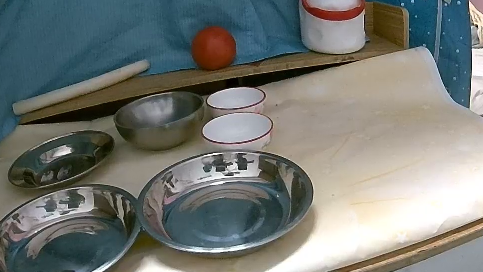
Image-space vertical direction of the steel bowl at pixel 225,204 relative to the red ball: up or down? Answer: down
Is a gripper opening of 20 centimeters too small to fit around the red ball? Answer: nope
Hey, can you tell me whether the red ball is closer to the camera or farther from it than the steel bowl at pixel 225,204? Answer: farther
